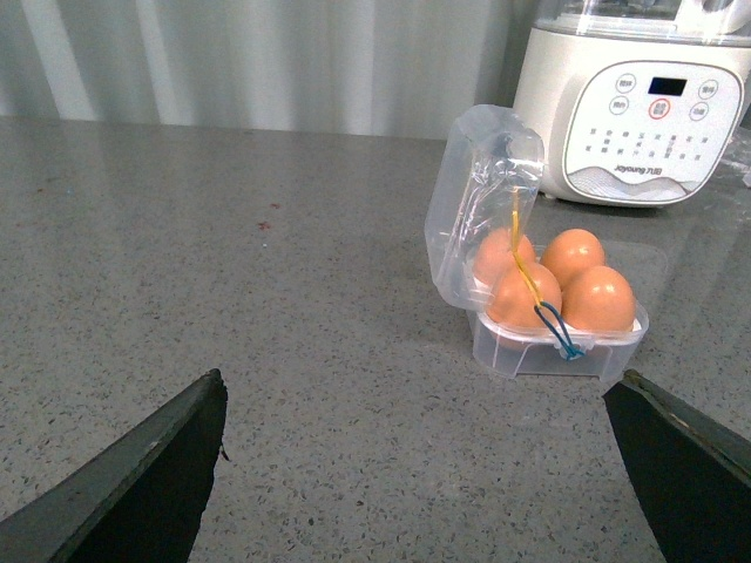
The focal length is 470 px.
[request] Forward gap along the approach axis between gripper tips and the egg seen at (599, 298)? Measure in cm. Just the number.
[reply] 14.5
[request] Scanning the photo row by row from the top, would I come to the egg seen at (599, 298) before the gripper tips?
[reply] yep
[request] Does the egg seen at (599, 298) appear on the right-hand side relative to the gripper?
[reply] yep
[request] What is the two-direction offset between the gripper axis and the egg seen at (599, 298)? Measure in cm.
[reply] 11.6 to the right, then 6.5 down
